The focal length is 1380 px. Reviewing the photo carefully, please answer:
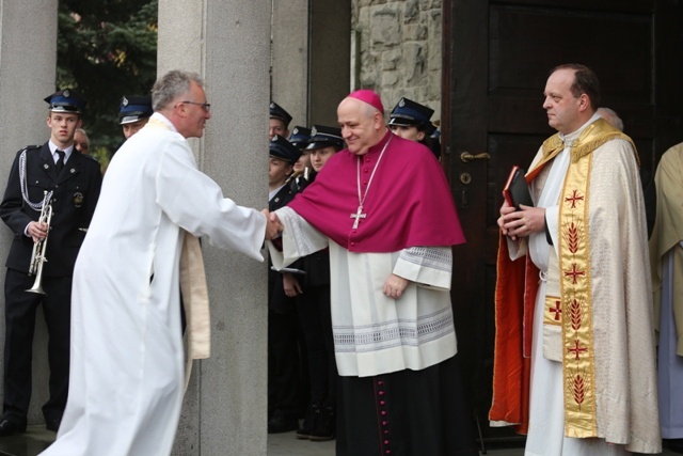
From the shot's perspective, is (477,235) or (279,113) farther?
(279,113)

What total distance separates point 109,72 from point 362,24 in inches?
404

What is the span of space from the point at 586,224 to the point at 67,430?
283 centimetres

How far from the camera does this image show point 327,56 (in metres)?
12.1

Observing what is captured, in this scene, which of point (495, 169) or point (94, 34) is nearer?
point (495, 169)

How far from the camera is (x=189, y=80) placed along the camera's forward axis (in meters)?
7.05

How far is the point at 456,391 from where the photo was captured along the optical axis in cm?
754

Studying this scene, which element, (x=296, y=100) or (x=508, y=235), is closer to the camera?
(x=508, y=235)

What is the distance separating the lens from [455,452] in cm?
752

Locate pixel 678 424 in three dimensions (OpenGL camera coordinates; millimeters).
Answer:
(1969, -1148, -8062)

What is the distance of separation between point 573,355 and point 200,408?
2039 millimetres

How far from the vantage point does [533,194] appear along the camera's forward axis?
7602mm

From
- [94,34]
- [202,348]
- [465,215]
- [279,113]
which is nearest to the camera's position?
[202,348]

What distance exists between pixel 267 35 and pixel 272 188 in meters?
1.96

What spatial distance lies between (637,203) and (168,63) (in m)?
2.68

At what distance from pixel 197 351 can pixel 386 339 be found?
1009 millimetres

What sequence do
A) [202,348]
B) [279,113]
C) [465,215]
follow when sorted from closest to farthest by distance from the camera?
[202,348] → [465,215] → [279,113]

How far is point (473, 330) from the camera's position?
8.52 meters

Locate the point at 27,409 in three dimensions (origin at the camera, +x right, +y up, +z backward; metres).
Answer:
(-2.26, -1.30, -9.90)

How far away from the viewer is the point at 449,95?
27.5ft

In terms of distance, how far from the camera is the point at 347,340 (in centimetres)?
742

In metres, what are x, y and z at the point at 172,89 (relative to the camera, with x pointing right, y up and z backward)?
(-0.86, 0.71, -7.04)

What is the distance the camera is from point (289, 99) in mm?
11828
